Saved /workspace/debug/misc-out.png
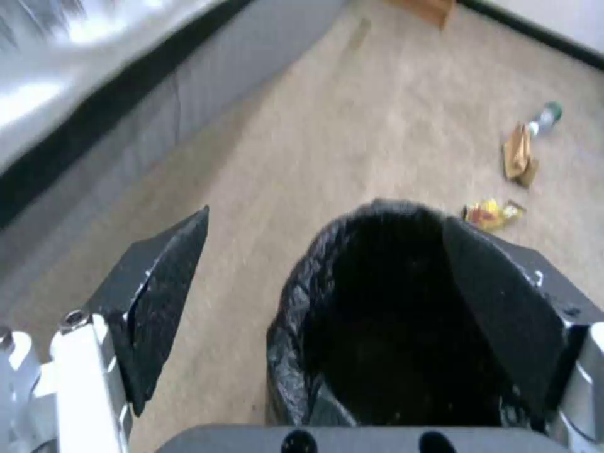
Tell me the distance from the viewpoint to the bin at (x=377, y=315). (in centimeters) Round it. 41cm
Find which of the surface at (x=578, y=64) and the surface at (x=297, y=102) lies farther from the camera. the surface at (x=578, y=64)
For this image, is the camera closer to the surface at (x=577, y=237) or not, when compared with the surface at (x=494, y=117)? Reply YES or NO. YES
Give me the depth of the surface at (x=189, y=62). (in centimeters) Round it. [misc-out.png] 60cm
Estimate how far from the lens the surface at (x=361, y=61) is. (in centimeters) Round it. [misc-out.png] 103cm
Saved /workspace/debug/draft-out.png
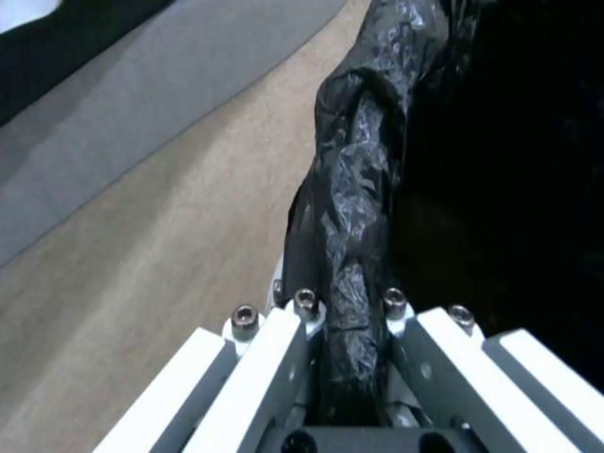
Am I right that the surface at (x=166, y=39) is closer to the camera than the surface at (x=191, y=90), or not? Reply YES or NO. YES
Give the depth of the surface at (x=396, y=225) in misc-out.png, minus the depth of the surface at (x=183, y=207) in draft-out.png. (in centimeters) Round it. -19cm
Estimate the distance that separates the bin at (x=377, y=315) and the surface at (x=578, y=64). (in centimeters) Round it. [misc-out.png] 167cm
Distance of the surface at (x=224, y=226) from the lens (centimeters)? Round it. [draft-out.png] 50cm
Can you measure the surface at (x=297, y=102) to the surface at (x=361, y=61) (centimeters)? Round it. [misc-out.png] 32cm
